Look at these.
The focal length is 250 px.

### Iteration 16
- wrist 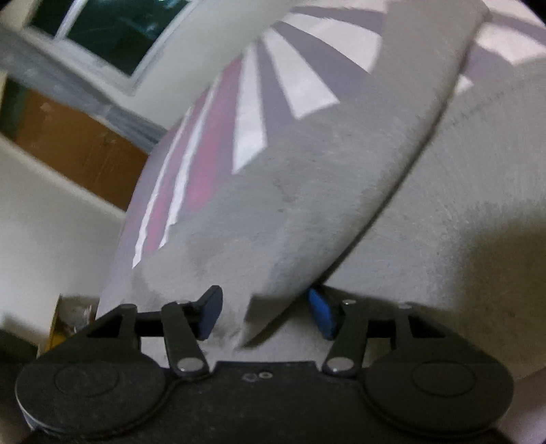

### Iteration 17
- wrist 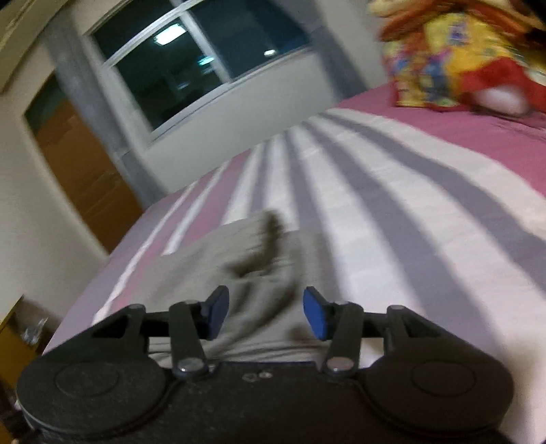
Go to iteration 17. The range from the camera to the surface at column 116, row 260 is 837 mm.
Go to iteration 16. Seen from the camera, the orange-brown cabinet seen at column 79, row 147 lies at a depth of 1707 mm.
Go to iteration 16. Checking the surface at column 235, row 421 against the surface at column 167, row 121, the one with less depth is the surface at column 235, row 421.
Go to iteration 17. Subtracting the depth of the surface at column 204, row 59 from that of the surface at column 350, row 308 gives -1535 mm.
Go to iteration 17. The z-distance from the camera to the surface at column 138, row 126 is 1821 mm.
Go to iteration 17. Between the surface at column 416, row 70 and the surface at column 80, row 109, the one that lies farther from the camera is the surface at column 80, row 109.
